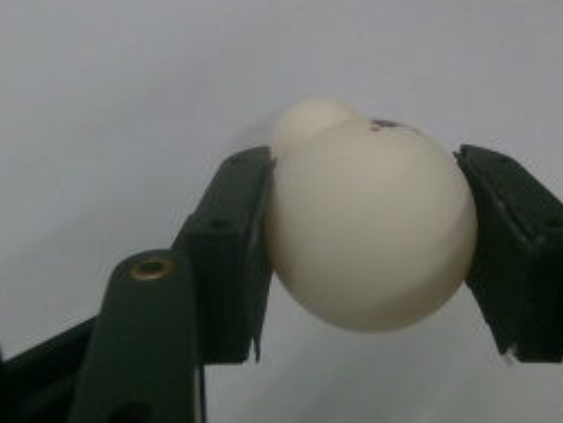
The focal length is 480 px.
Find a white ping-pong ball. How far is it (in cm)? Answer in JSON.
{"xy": [370, 223], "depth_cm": 7.0}
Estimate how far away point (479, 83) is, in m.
0.246
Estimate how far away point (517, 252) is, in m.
0.066
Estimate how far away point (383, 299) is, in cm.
7.4
